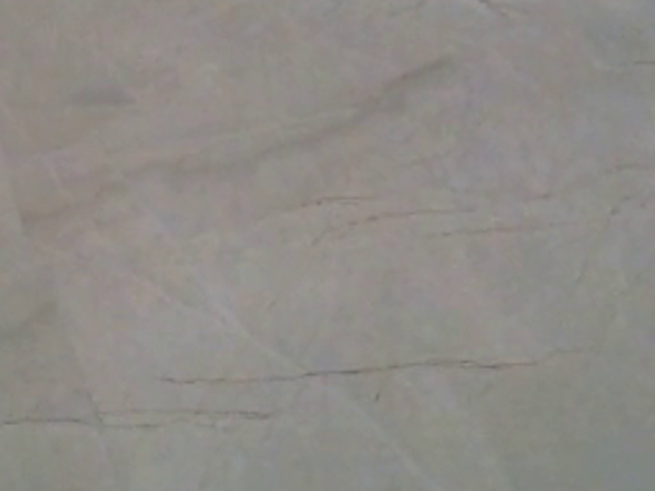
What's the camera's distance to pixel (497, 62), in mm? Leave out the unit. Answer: 214
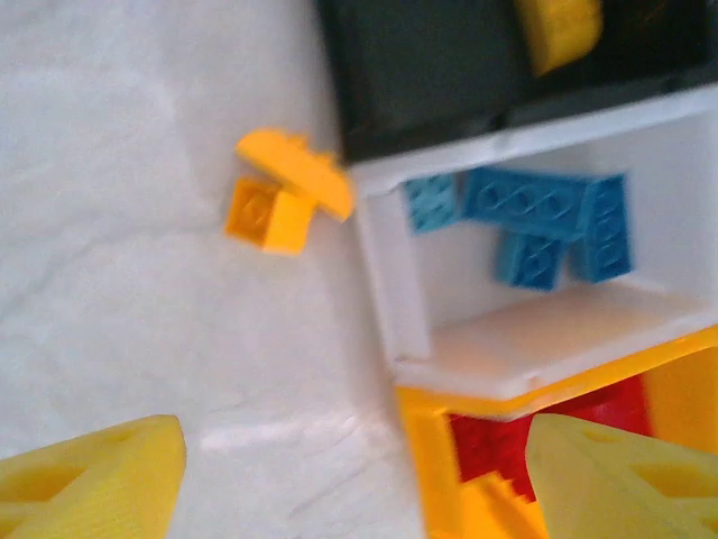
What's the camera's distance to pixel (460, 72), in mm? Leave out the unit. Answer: 252
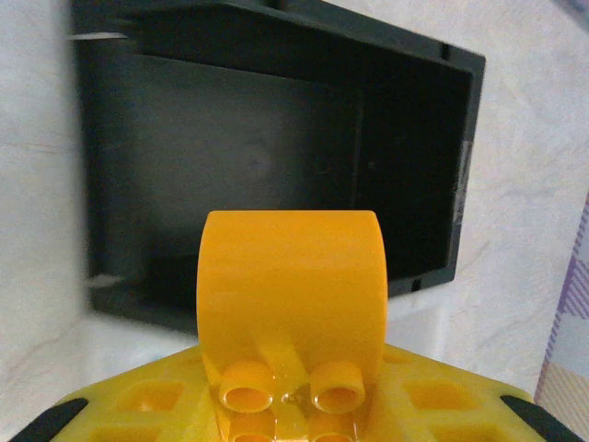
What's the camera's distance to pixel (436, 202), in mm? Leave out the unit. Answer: 197
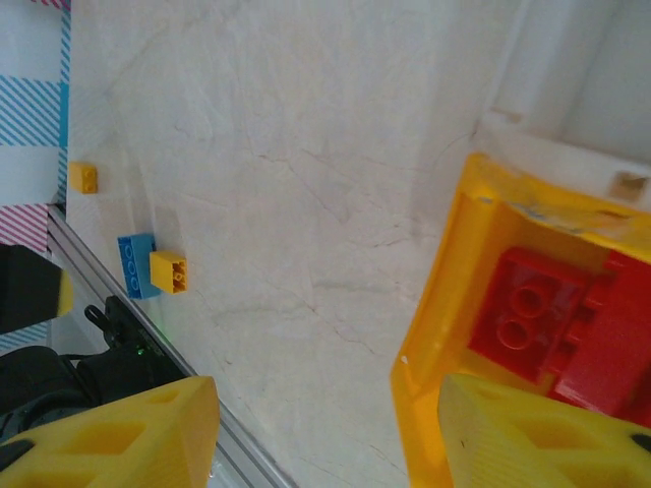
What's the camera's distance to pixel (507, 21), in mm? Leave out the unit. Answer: 173
